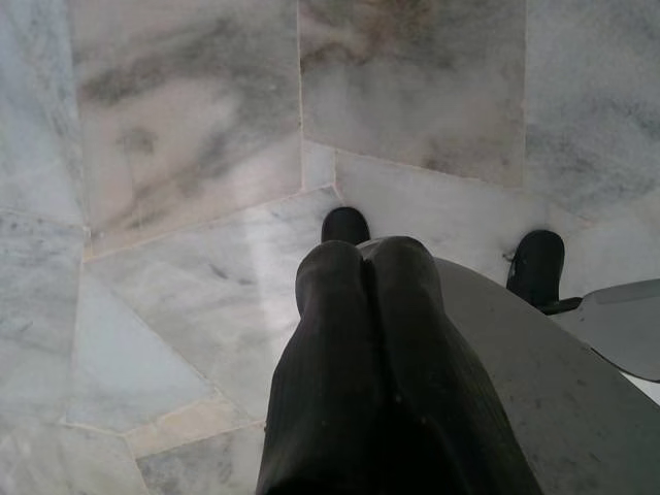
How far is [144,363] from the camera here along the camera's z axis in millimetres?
665

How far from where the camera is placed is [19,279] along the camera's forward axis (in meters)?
0.65

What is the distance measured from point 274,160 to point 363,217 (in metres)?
0.15

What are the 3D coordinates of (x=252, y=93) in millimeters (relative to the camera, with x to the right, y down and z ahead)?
(-113, -225, 585)

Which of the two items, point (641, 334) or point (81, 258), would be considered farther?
point (81, 258)

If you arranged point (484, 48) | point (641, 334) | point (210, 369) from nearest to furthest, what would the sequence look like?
1. point (641, 334)
2. point (484, 48)
3. point (210, 369)

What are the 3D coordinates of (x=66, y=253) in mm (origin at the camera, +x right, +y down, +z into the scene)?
(-410, 1, 637)

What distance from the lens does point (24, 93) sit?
594 mm

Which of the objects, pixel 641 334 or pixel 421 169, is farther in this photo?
pixel 421 169

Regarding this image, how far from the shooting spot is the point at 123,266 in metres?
0.64

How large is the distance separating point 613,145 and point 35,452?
103.9cm

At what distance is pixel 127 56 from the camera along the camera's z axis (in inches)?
22.69

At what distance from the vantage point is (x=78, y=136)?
603 millimetres

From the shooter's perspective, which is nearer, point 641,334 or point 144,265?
point 641,334

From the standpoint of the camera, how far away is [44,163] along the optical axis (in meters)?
0.61

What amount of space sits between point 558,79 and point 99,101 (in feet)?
2.14

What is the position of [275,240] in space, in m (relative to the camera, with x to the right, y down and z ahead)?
(-0.083, -0.016, 0.619)

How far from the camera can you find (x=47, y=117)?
0.60 metres

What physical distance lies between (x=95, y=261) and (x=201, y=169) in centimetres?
22.2

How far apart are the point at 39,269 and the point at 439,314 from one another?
2.441 feet

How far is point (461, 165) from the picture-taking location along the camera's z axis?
59.4 centimetres

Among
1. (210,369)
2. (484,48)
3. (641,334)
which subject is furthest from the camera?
(210,369)

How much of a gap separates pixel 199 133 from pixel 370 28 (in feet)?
0.92
